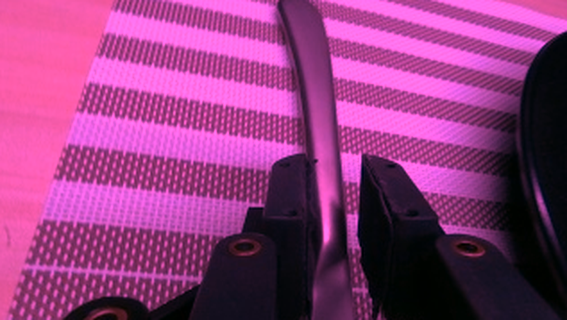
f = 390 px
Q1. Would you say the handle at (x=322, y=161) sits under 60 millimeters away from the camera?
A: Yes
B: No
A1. B

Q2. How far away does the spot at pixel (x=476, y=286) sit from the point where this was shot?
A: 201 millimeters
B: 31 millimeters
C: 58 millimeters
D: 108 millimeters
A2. C

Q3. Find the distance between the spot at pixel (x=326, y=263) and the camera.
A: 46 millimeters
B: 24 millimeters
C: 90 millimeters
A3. C

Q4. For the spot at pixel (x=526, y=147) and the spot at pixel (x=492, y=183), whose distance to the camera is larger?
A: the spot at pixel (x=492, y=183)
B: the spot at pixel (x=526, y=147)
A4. A

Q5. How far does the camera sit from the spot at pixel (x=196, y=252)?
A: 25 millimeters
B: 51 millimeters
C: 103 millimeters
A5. C

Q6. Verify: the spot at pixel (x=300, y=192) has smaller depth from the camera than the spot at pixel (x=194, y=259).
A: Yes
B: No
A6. A

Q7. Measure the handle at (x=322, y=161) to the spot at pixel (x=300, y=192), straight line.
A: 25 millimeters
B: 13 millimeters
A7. A

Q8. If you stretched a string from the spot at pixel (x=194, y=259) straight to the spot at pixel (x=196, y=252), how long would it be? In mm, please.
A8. 2 millimeters

